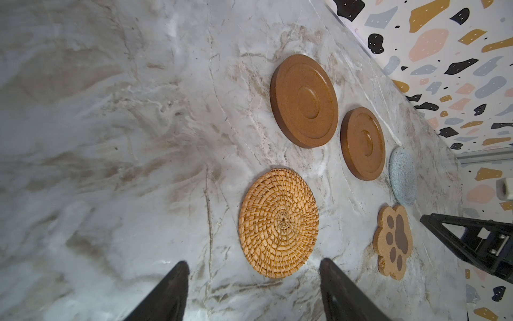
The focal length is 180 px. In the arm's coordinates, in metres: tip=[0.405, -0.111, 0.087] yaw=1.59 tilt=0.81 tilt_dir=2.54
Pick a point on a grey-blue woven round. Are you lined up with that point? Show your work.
Grey-blue woven round: pixel (401, 172)
Where the gripper would land, going straight down: (209, 241)
Offset right in the picture ≈ 0.369 m
Offset up in the picture ≈ 0.080 m
Picture right, in the arm's axes = (cos(yaw), sin(yaw)) = (cos(1.59), sin(1.59)) = (-0.019, 1.000)
Picture up, in the arm's axes = (-sin(yaw), cos(yaw)) = (-1.000, -0.019)
Move = offset right × picture right + offset up × picture up = 0.369 × (-0.019, 1.000) + 0.080 × (-1.000, -0.019) = (-0.087, 0.367) m
Target = tip + move = (0.405, -0.111) + (-0.087, 0.367) = (0.318, 0.256) m
Length of the move = √((-0.087)² + 0.367²) = 0.377 m
Lined up (within 0.02 m)? 0.377 ≥ 0.02, so no
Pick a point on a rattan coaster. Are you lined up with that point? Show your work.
Rattan coaster: pixel (278, 218)
Where the gripper would land, going straight down: (209, 241)
Offset right in the picture ≈ 0.071 m
Offset up in the picture ≈ 0.014 m
Picture right, in the arm's axes = (cos(yaw), sin(yaw)) = (cos(1.59), sin(1.59)) = (-0.019, 1.000)
Picture up, in the arm's axes = (-sin(yaw), cos(yaw)) = (-1.000, -0.019)
Move = offset right × picture right + offset up × picture up = 0.071 × (-0.019, 1.000) + 0.014 × (-1.000, -0.019) = (-0.015, 0.071) m
Target = tip + move = (0.405, -0.111) + (-0.015, 0.071) = (0.390, -0.040) m
Length of the move = √((-0.015)² + 0.071²) = 0.073 m
Lined up (within 0.02 m)? 0.073 ≥ 0.02, so no
